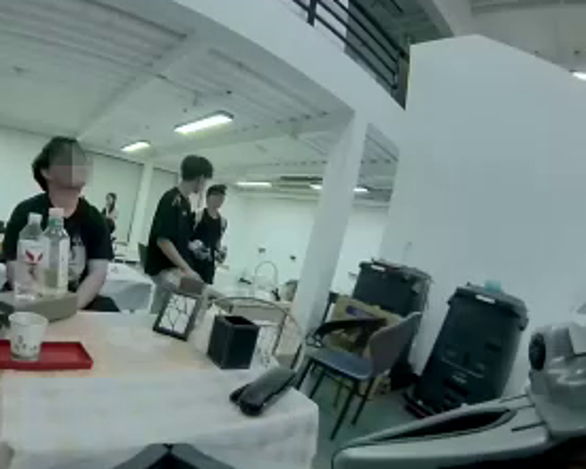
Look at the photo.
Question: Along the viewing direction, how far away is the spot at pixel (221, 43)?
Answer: The estimated depth of the spot at pixel (221, 43) from the camera is 225.9 centimetres.

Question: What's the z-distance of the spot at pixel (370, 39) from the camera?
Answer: The spot at pixel (370, 39) appears at a camera distance of 360.2 centimetres.

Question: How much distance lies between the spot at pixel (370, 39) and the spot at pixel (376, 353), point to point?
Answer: From the spot at pixel (370, 39) to the spot at pixel (376, 353) it is 339.2 centimetres.

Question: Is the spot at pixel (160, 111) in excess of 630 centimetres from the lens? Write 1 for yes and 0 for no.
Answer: 0

